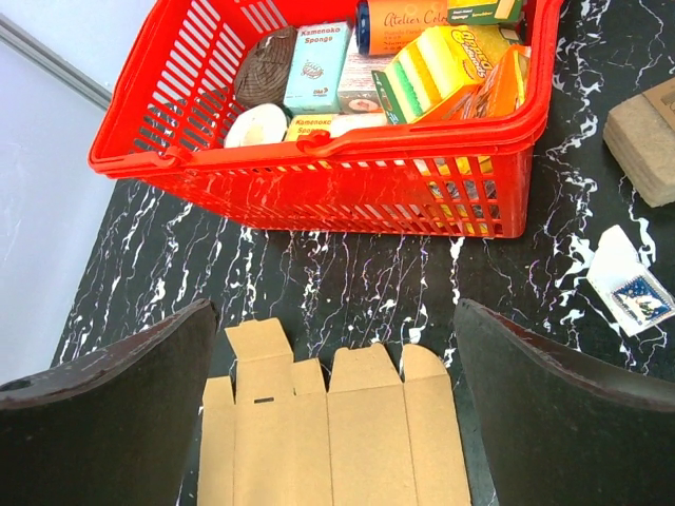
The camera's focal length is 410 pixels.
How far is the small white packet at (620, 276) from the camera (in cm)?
35.4
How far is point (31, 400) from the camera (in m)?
0.063
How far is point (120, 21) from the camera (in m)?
0.765
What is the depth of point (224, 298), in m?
0.607
